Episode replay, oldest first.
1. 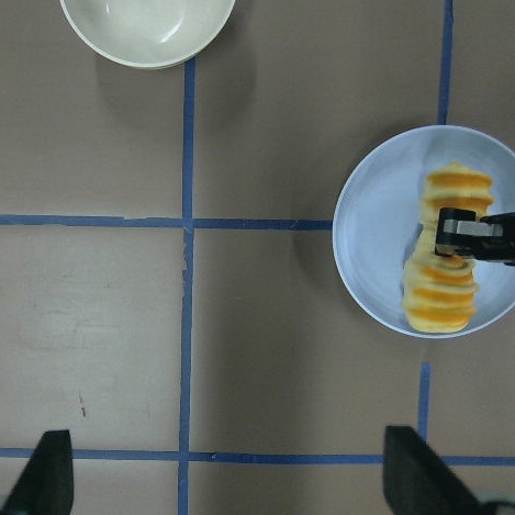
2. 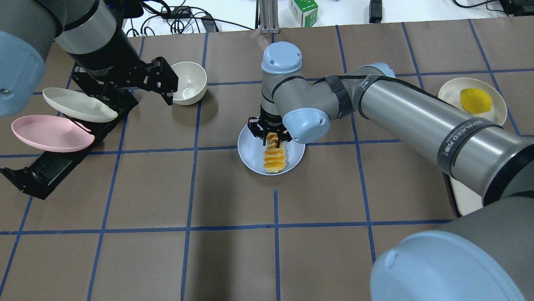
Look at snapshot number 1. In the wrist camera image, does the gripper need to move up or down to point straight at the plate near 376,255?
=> up
